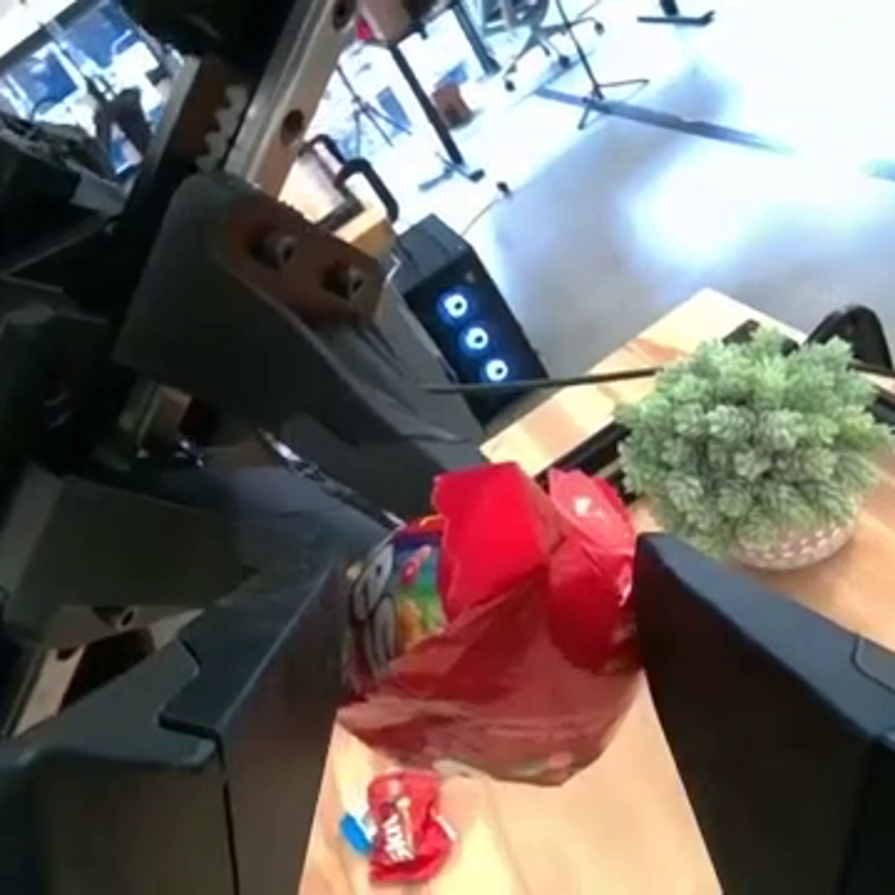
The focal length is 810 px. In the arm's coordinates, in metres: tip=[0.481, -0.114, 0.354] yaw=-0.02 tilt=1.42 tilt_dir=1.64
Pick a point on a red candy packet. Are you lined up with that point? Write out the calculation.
Red candy packet: at (500, 699)
Going straight down, the gripper lands at: (511, 578)
Gap right in the image ≈ -0.005 m
Gap up in the image ≈ -0.017 m
Image right, in the arm's axes = (cos(yaw), sin(yaw)) = (cos(-0.02), sin(-0.02)) = (1.000, -0.020)
Image up, in the arm's axes = (-sin(yaw), cos(yaw)) = (0.020, 1.000)
Move = gap right * image right + gap up * image up = -0.005 * (1.000, -0.020) + (-0.017) * (0.020, 1.000) = (-0.005, -0.017) m
New position = tip + move = (0.481, -0.114) + (-0.005, -0.017) = (0.476, -0.131) m
Length of the move = sqrt((-0.005)^2 + (-0.017)^2) = 0.018 m
Lined up (within 0.02 m)? 0.018 < 0.02, so yes
